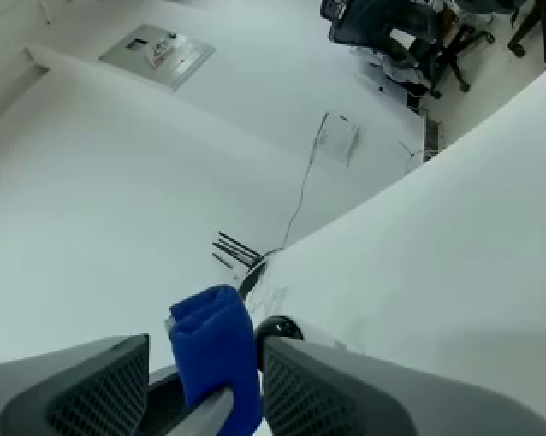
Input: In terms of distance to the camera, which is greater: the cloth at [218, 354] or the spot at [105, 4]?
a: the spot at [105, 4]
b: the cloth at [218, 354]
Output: a
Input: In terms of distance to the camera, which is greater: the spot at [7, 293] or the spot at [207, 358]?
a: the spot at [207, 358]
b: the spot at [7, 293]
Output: b
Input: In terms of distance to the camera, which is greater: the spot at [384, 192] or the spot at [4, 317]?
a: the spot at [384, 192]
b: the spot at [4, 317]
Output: b
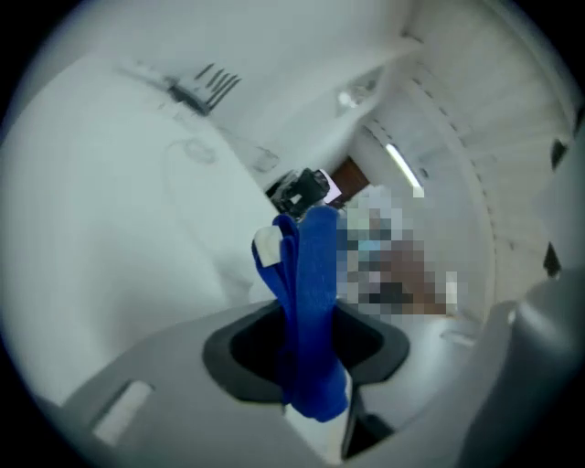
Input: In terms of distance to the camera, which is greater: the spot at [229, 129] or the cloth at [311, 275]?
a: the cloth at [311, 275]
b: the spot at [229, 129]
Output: b
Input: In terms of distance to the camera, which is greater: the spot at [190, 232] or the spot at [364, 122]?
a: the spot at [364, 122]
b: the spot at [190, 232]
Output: a
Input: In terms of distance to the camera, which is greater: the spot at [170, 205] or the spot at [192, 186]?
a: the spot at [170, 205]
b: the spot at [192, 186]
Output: b
